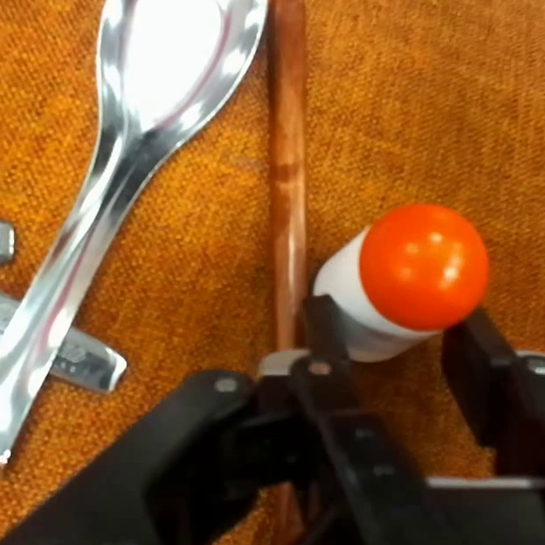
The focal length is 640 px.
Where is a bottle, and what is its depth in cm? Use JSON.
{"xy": [406, 276], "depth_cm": 13.8}
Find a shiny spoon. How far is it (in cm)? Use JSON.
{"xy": [181, 27], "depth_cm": 18.3}
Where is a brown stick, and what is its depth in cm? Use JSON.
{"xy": [286, 5], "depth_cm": 20.2}
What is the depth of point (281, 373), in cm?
14.3
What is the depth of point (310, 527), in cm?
9.0
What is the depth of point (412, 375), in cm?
19.5
